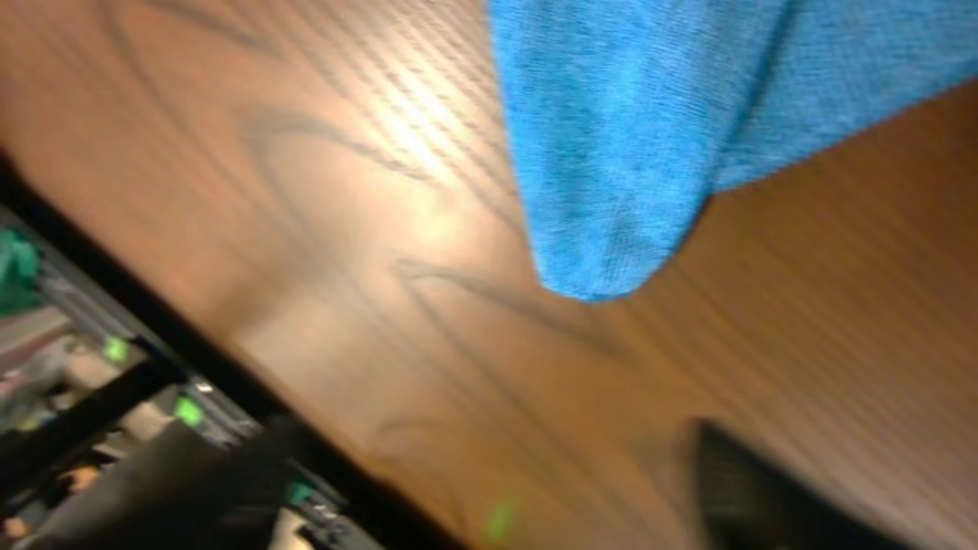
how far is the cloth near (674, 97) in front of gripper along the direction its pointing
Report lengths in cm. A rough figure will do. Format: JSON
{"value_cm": 8}
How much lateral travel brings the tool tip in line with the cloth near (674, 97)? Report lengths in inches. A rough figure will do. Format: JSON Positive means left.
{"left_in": -2}
